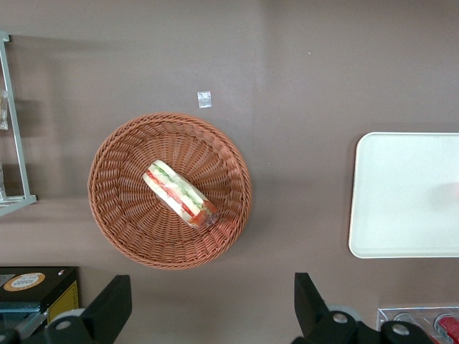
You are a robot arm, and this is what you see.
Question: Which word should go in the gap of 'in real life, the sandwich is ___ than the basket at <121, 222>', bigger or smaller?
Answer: smaller

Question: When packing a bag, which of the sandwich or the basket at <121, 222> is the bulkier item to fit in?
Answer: the basket

